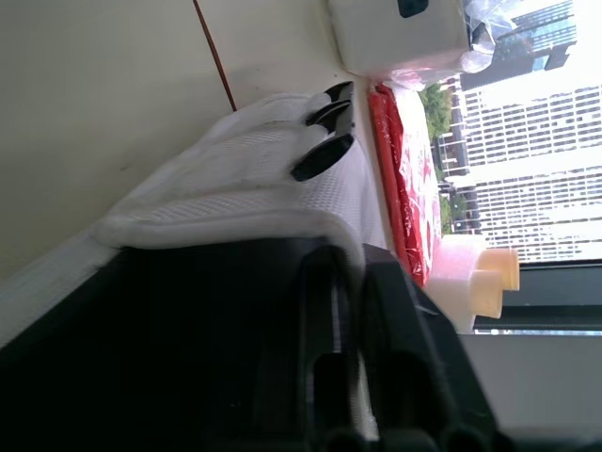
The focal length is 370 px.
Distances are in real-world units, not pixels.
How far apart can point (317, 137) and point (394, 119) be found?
7.95 inches

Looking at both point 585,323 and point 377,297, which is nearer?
point 377,297

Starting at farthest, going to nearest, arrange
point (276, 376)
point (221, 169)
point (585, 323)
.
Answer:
point (585, 323), point (221, 169), point (276, 376)

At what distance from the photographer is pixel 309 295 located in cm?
7.1

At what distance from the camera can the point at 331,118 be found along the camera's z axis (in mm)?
99

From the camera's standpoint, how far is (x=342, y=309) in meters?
0.070

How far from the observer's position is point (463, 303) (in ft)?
1.126

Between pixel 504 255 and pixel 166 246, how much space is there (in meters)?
0.391

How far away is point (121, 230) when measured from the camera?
2.87 inches

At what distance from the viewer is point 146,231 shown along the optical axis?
0.073 metres

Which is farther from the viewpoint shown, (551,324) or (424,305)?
(551,324)

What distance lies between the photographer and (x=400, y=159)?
0.279 meters

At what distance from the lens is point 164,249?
0.075m

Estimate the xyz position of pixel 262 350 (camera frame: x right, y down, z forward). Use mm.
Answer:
(-7, 22, 66)

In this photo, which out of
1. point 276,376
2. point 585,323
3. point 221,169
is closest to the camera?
point 276,376

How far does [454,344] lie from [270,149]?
6.2 centimetres

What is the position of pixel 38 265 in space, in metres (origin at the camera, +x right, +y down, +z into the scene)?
(-0.046, 0.006, 0.063)

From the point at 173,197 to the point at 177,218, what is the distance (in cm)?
1.0

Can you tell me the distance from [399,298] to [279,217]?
2.7cm

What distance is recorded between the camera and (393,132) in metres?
0.275

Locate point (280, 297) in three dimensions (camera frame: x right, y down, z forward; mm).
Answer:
(-5, 15, 78)
